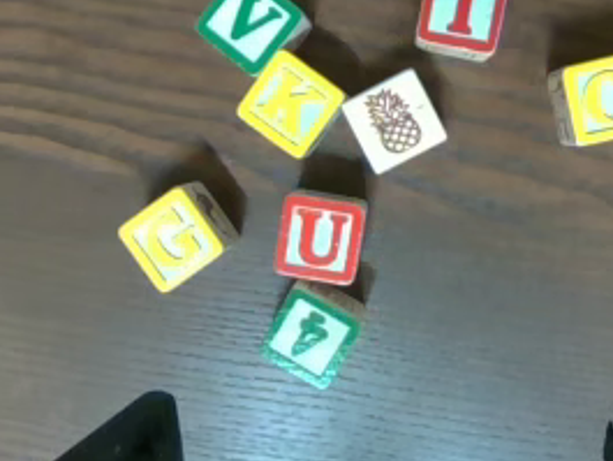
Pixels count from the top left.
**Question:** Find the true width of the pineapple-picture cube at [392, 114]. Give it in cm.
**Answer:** roughly 3.0 centimetres

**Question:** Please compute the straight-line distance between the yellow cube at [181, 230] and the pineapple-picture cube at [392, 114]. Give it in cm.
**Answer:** Roughly 9.0 centimetres.

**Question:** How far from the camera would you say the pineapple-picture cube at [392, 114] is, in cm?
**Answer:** Roughly 27.8 centimetres from the viewpoint.

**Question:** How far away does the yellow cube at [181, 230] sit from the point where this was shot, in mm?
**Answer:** The depth is 282 millimetres.

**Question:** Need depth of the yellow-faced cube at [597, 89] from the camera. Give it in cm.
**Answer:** Approximately 27.8 centimetres.

